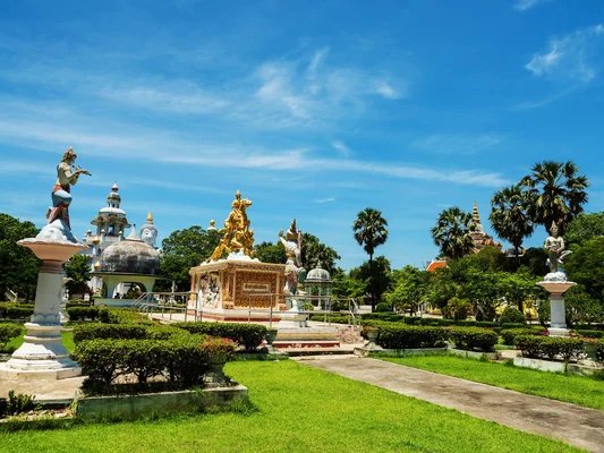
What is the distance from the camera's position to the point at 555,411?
8567mm

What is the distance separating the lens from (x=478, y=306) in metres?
37.9

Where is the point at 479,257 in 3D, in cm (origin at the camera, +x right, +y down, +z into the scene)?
(1901, 334, 4824)

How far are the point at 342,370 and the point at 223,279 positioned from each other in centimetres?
1233

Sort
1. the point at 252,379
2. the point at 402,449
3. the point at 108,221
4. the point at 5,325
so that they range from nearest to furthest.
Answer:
the point at 402,449 < the point at 252,379 < the point at 5,325 < the point at 108,221

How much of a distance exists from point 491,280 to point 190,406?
32046mm

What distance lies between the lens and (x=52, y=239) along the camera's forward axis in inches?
395

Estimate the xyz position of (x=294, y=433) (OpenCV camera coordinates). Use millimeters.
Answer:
(-115, 2986, 6527)

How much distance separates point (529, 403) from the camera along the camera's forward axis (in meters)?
9.18

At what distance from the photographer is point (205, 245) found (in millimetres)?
66616

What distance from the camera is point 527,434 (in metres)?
6.88

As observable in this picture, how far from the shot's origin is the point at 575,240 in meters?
42.2

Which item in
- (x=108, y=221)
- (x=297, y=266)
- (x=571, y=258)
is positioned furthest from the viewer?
(x=108, y=221)

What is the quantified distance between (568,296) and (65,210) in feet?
97.0

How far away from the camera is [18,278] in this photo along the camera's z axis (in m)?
48.3

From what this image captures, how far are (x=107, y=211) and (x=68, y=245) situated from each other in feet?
228

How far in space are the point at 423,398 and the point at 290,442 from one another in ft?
14.2

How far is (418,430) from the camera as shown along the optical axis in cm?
686

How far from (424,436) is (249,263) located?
17498mm

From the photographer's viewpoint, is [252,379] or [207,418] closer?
[207,418]

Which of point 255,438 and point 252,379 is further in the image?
point 252,379

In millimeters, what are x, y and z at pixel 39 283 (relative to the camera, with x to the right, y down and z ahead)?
(-5954, 1298, 10264)

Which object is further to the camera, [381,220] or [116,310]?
[381,220]
